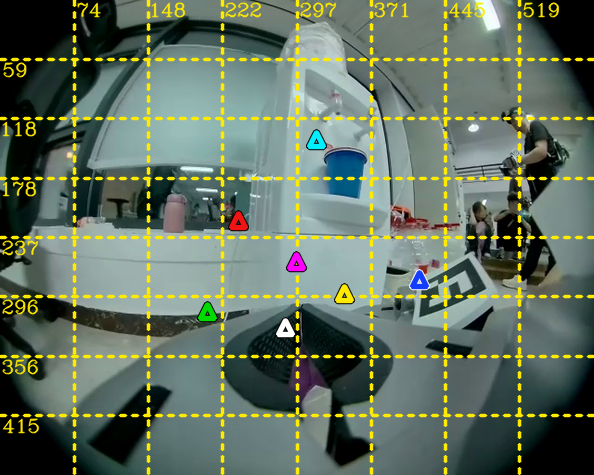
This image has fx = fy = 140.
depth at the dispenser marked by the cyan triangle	23.5 centimetres
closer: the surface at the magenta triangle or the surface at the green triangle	The surface at the magenta triangle
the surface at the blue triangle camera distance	60.0 centimetres
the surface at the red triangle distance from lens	83.3 centimetres
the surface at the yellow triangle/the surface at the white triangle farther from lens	The surface at the yellow triangle
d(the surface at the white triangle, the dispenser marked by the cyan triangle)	29.2 centimetres
